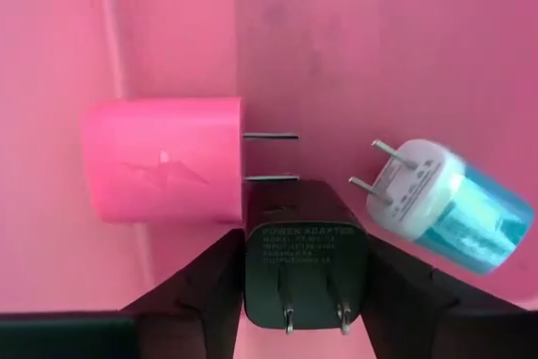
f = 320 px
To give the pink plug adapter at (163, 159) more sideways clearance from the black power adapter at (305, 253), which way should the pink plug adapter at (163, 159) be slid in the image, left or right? left
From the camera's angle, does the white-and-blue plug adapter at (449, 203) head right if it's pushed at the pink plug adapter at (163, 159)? no
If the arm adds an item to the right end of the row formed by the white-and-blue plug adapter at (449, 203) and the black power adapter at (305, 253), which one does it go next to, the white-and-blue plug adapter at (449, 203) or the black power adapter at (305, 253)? the white-and-blue plug adapter
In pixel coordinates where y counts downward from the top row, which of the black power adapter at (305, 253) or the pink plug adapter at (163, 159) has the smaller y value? the pink plug adapter
